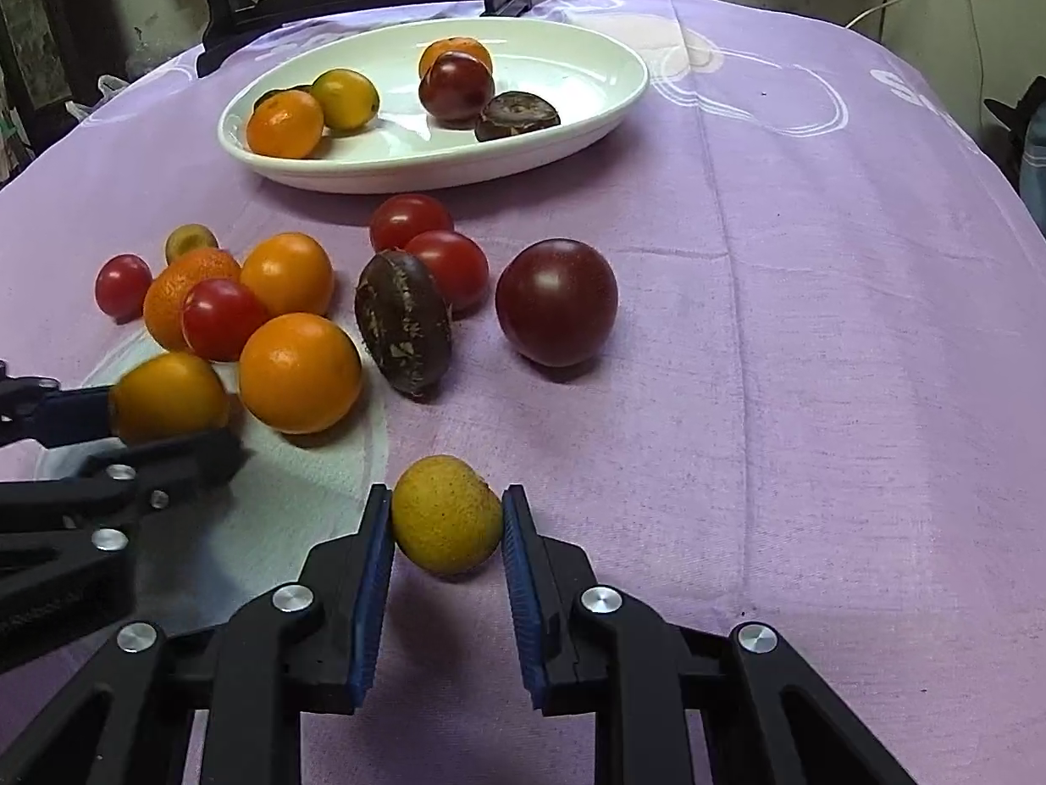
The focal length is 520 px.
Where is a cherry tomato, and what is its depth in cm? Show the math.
Location: (410, 214)
Opposite edges: (370, 233), (443, 205)
Span in pixels = √((443 − 370)² + (233 − 205)²) = 78 px
Real span ≈ 3.0 cm
Distance = focal length × real span / span in pixels = 520 × 3.0 / 78 = 20.0 cm
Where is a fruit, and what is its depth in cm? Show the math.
Location: (297, 367)
Opposite edges: (271, 426), (329, 321)
Span in pixels = √((329 − 271)² + (426 − 321)²) = 120 px
Real span ≈ 3.5 cm
Distance = focal length × real span / span in pixels = 520 × 3.5 / 120 = 15.2 cm
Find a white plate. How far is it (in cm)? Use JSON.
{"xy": [583, 72], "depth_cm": 29.5}
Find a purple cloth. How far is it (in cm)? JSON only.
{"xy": [848, 420], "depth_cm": 13.4}
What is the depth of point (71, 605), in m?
0.071
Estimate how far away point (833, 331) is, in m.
0.156
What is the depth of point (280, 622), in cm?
7.2
